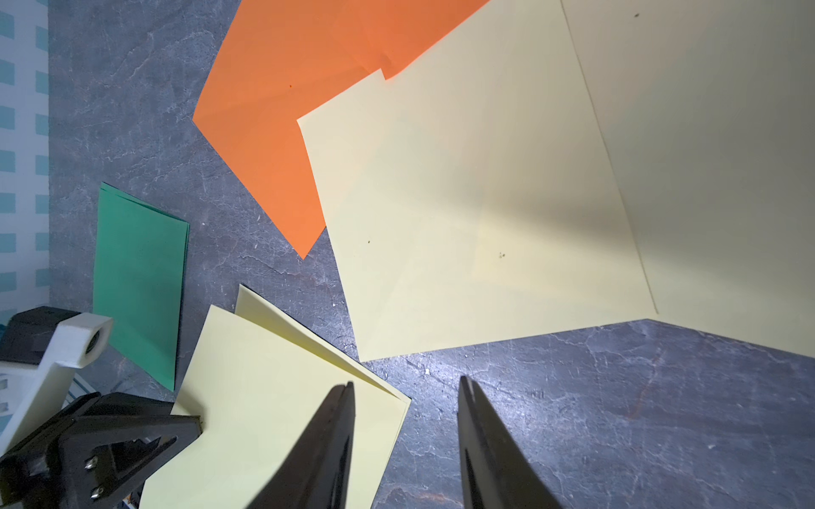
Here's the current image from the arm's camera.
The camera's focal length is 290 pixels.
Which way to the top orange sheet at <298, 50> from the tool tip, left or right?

Left

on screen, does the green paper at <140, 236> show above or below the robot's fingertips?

Above

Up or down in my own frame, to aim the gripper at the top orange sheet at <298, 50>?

Up

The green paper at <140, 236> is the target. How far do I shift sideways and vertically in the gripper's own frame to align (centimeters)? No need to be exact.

Left: 32 centimeters and down: 5 centimeters

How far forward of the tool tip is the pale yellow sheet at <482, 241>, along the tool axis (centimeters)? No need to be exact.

Approx. 10 centimeters

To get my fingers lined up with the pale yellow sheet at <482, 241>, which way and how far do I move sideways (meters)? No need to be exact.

Right: 0.05 meters

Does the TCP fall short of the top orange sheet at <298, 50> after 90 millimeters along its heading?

Yes

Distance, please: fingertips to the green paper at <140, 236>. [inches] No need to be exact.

Approx. 16 inches

